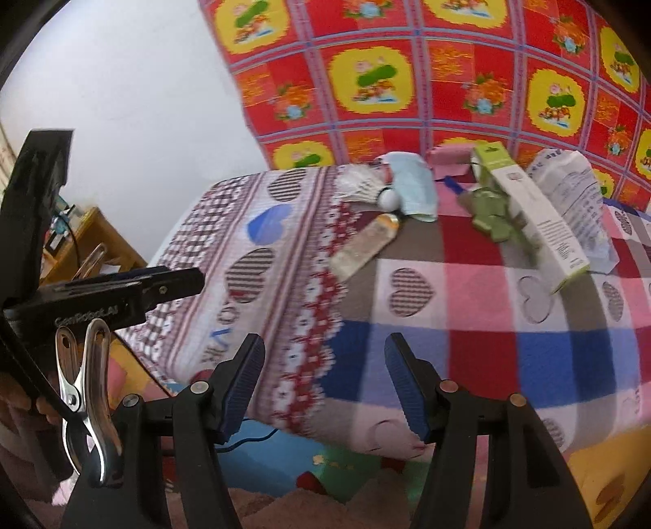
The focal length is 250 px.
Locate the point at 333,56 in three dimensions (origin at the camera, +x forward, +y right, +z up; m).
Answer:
(0.249, 0.011, 0.296)

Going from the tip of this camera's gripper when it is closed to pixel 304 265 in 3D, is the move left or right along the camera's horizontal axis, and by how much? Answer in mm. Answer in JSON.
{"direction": "left", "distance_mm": 27}

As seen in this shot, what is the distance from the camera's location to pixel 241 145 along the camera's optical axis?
424 mm

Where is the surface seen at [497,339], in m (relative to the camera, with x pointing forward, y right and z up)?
(0.191, 0.162, -0.063)

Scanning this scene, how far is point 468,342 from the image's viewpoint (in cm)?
19.9

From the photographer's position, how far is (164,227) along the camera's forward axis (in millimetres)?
761

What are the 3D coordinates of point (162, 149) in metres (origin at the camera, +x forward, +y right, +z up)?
(0.456, -0.394, 0.297)

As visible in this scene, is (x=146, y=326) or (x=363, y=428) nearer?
(x=363, y=428)

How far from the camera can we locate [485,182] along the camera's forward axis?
0.893 ft

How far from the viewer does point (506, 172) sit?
24.3 centimetres

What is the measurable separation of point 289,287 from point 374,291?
9.7cm

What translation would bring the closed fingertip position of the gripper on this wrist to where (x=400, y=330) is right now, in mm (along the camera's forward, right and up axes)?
(95, 69, -18)

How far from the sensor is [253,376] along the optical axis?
99mm

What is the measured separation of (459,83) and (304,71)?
8.67 inches

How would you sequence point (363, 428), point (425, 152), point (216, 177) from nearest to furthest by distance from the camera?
point (363, 428)
point (425, 152)
point (216, 177)

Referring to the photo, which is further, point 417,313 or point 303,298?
point 303,298

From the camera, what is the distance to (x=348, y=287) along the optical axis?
0.875ft

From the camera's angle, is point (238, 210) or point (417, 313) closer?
point (417, 313)

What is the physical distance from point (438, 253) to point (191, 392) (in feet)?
0.873

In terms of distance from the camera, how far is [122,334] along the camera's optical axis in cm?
31.2

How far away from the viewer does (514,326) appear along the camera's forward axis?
19.1 centimetres

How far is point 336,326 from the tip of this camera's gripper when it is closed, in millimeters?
115

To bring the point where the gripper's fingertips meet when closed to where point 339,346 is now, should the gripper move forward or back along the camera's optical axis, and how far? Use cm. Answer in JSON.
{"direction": "forward", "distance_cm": 10.1}

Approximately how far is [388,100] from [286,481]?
117.1 centimetres

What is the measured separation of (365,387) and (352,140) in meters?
0.360

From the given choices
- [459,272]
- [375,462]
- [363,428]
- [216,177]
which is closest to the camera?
[363,428]

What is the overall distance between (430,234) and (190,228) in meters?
0.406
